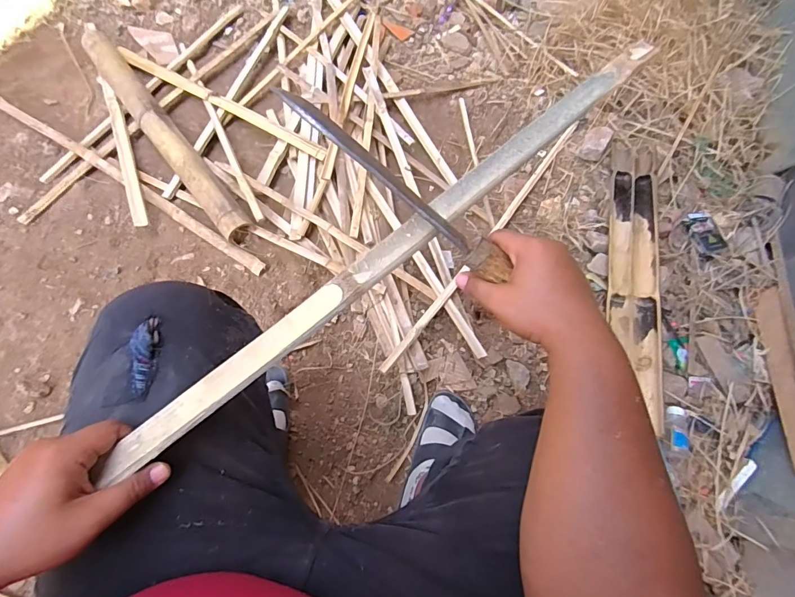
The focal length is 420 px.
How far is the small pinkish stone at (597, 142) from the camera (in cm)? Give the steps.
Edge pixels: (604, 126), (585, 161)
Physical size ≈ 10.1 cm
Size in the image = √((604 - 585)² + (161 - 126)²) = 40 px
Depth = focal length · physical size / size in the image = 420 · 10.1 / 40 = 106.0 cm
